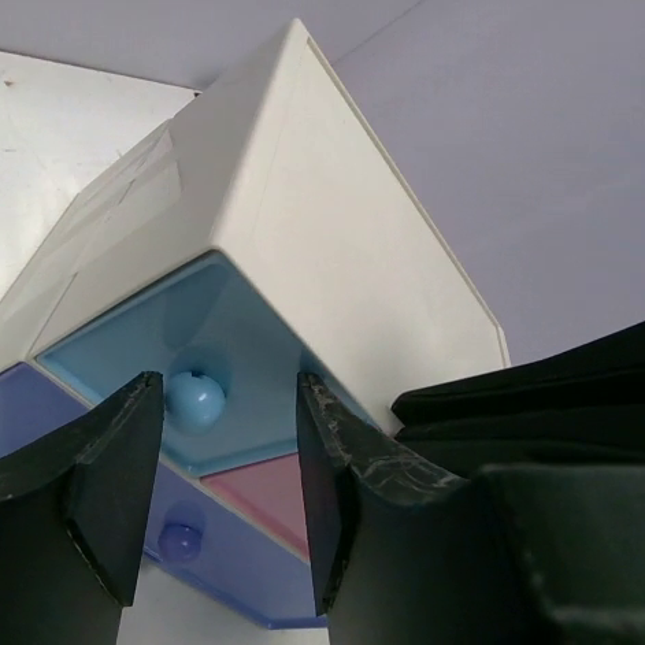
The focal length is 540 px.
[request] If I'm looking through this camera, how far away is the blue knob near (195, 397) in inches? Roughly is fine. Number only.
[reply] 6
